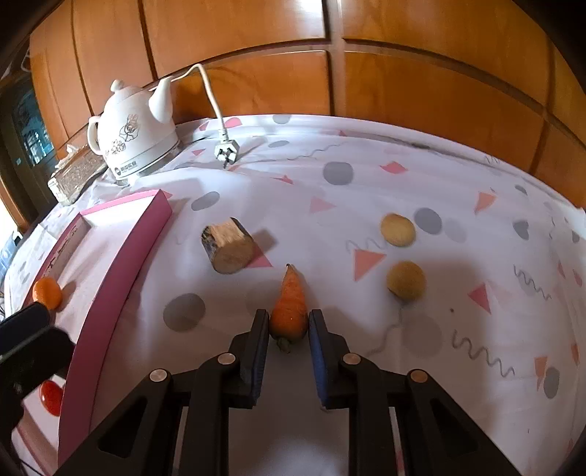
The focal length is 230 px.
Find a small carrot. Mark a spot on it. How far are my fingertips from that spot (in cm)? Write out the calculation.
Where the fingertips would meet: at (289, 317), depth ≈ 12.9 cm
Small carrot: at (288, 324), depth ≈ 11.3 cm
Forward = object depth − fingertip depth = 11.3 − 12.9 = -1.6 cm
Right of the fingertips ≈ -0.1 cm
Down from the fingertips ≈ -0.1 cm
Distance = √(forward² + right² + down²) = √((-1.6)² + (-0.1)² + (-0.1)²) = 1.6 cm
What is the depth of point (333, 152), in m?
0.26
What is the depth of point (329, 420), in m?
0.09
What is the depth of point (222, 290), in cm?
15.0
